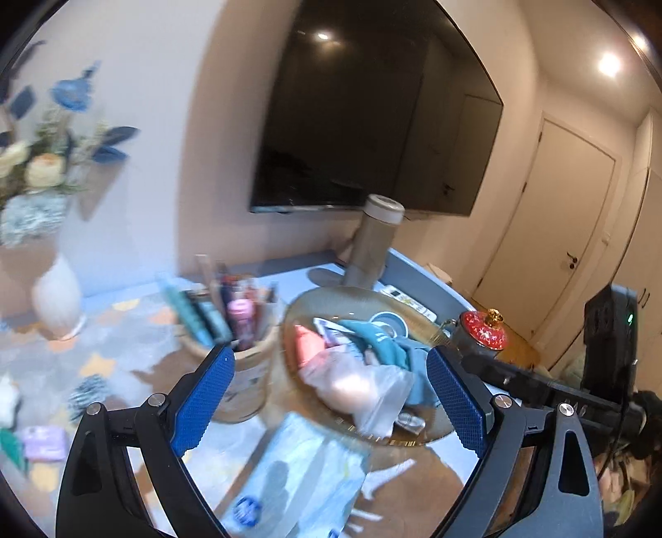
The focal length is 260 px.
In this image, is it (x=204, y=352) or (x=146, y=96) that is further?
(x=146, y=96)

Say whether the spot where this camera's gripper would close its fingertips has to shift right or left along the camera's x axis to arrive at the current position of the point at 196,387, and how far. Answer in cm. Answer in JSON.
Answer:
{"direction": "left", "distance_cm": 4.8}

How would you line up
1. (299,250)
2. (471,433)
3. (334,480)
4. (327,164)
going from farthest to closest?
1. (299,250)
2. (327,164)
3. (334,480)
4. (471,433)

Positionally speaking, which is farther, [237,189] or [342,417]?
[237,189]

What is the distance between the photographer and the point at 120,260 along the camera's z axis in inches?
12.62

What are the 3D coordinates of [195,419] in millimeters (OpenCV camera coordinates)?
(-48, 51, 71)

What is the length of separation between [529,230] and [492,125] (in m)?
1.62

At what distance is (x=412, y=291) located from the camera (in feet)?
1.78

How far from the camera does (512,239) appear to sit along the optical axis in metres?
1.90

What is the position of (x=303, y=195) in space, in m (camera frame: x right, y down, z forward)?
(-0.040, -0.127, 0.388)

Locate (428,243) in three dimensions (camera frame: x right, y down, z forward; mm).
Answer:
(451, -148, 1076)

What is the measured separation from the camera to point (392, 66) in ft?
1.08

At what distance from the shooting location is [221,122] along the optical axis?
31.9 centimetres

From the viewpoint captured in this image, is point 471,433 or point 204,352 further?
point 204,352

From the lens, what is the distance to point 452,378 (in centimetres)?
8.5

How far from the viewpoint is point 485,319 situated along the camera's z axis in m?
0.37

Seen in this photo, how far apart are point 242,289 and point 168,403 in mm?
168

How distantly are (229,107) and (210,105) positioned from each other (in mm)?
32

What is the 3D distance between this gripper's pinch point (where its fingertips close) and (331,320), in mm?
273

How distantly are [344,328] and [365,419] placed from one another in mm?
145

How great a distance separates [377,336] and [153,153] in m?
0.41

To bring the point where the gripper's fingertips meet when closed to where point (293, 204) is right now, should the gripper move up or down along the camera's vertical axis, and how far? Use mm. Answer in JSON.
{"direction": "up", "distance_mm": 148}

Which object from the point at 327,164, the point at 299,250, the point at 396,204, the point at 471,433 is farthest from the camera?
the point at 299,250

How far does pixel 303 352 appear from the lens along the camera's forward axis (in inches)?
11.61

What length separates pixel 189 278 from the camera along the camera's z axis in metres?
0.42

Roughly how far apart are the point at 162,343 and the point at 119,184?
0.24 meters

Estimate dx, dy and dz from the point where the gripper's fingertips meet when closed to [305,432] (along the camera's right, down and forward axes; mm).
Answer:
(-20, 108, 71)
